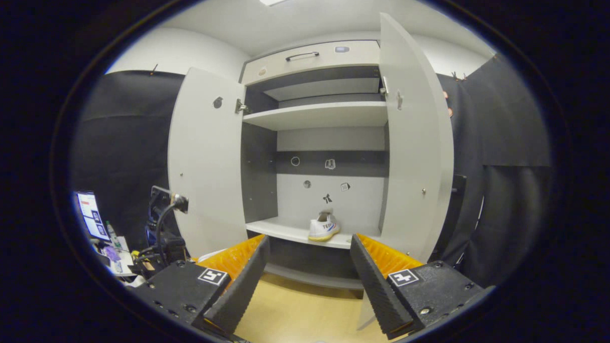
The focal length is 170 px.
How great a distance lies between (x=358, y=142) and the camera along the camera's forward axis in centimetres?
64.5

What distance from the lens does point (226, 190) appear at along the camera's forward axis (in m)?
0.477

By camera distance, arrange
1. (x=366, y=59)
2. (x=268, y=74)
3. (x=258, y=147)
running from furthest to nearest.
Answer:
(x=258, y=147) > (x=268, y=74) > (x=366, y=59)

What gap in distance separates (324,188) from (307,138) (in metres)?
0.268

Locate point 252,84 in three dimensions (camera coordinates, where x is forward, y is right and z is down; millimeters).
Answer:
(502, -197, -365)

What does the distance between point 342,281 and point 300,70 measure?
841mm

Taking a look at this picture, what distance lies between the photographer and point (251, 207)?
1.962ft

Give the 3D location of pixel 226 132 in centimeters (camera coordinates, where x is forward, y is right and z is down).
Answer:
(46.5, -25.1, -14.2)

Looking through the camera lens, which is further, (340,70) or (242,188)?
(242,188)

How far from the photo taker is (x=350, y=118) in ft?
1.670

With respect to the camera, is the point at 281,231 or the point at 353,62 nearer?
the point at 353,62

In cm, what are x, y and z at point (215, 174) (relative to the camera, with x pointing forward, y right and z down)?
(43.4, -26.9, 0.9)

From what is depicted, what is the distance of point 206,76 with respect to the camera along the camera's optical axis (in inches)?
13.41

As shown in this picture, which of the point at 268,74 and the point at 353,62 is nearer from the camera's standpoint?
the point at 353,62

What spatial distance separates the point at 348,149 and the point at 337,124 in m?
0.135

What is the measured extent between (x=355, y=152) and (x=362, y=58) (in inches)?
16.65

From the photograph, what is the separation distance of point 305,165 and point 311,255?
46.5 cm

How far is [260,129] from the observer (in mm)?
637

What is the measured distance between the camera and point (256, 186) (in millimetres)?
628

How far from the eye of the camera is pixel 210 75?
0.352 metres

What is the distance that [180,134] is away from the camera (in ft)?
1.033

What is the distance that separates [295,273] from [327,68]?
2.727ft

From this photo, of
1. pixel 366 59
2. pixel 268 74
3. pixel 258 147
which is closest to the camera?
pixel 366 59
